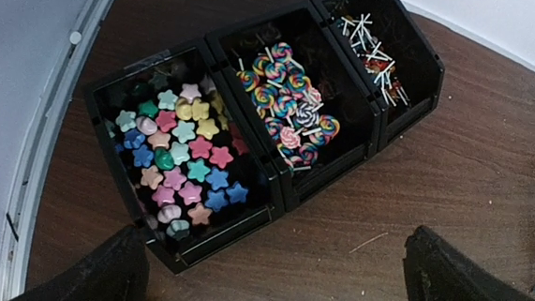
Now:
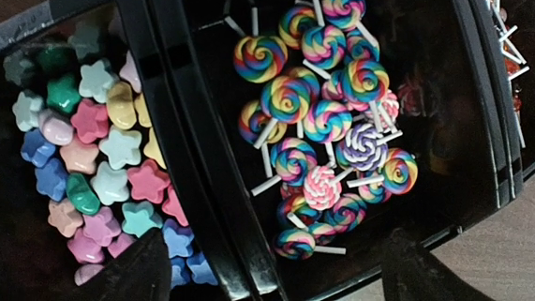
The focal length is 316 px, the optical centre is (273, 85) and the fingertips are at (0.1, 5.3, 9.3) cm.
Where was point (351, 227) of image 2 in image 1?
[312, 162]
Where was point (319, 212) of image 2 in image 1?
[291, 151]
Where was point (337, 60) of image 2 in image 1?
[283, 77]
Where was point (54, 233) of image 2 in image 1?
[144, 190]
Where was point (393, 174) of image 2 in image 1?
[325, 126]
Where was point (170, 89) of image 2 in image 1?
[223, 75]
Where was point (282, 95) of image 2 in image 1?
[260, 94]
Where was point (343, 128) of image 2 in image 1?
[293, 108]
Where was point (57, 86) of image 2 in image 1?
[145, 105]
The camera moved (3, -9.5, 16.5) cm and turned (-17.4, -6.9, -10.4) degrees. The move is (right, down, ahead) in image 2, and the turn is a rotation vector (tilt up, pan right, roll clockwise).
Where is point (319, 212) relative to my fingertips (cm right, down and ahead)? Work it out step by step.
In image 1: (291, 151)
Lens distortion: small
Corrected for the turn = (291, 151) rotated by (17.4, 6.9, 10.4) degrees = (326, 60)
Parallax in y = 60 - 212 = -152 px
Pixels from centre = 60 - 85 = -25 px
Depth = (focal length × move down - pixels from centre × move ahead) / parallax = (316 × (-9.5) - (-25) × 16.5) / (-152) = (-3002 - (-412.5)) / (-152) = -2589.5 / (-152) = 17.0 cm
Right of the camera ≈ 2.7 cm
Down from the camera ≈ 7.3 cm
From the fingertips = (right, down, depth) - fingertips = (2.7, 7.3, 17.0) - (0.1, 5.3, 9.3) = (2.6, 2.0, 7.7) cm
Would the fingertips close on that exact spot? no
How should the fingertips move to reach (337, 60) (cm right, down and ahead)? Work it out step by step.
In image 1: (283, 77)
Lens distortion: small
Corrected for the turn = (283, 77) rotated by (17.4, 6.9, 10.4) degrees = (334, -17)
Parallax in y = -17 - 60 = -77 px
Pixels from centre = -17 - 85 = -102 px
Depth = (focal length × move down - pixels from centre × move ahead) / parallax = (316 × (-9.5) - (-102) × 16.5) / (-77) = (-3002 - (-1683)) / (-77) = -1319 / (-77) = 17.1 cm
Right of the camera = (x - centre x) × depth / focal length = (337 - 273) × 17.1 / 316 = 3.5 cm
Down from the camera = (y - centre y) × depth / focal length = (60 - 85) × 17.1 / 316 = -1.4 cm
From the fingertips = (right, down, depth) - fingertips = (3.5, -1.4, 17.1) - (0.1, 5.3, 9.3) = (3.4, -6.7, 7.8) cm
Would the fingertips close on that exact spot? no
